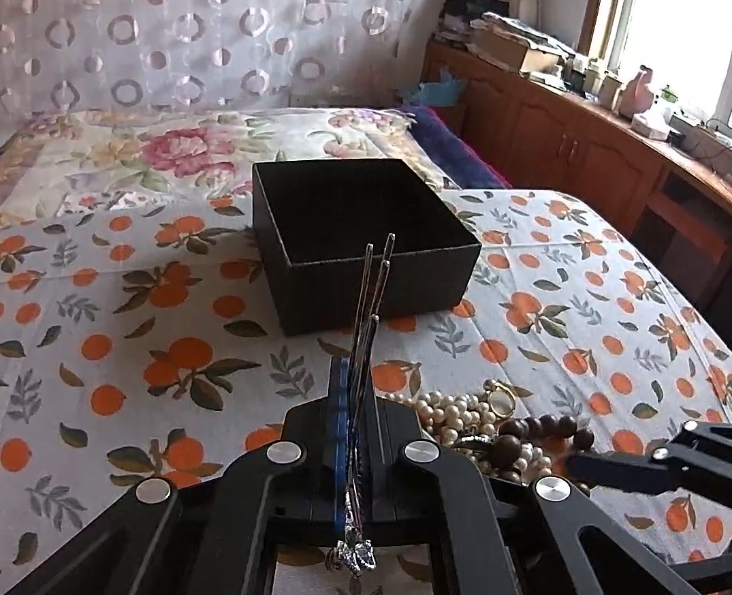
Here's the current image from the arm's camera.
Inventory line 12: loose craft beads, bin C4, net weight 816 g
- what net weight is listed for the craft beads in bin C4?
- The listed net weight is 816 g.
- Let me know whether the orange-print bedspread @ 80,381 is farther from the camera than 10 cm.
- Yes
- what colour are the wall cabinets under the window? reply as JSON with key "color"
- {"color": "brown"}
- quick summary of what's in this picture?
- A black gripper holds some thin silver metal pieces over a fruit-print cloth, with an open box, beaded jewelry and a cabinet-lined window behind.
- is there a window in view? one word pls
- Yes
